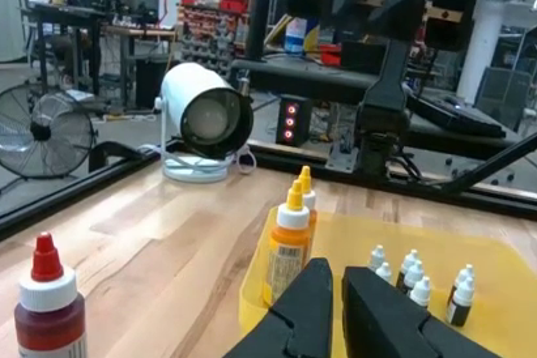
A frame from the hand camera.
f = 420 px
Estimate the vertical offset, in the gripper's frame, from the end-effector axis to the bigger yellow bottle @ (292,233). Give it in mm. 84 millimeters down
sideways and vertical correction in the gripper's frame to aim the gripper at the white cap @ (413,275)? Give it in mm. 91 millimeters right, 138 millimeters down
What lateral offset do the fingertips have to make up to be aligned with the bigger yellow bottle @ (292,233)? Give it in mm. 20 millimeters left
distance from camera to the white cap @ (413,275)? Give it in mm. 390 millimeters
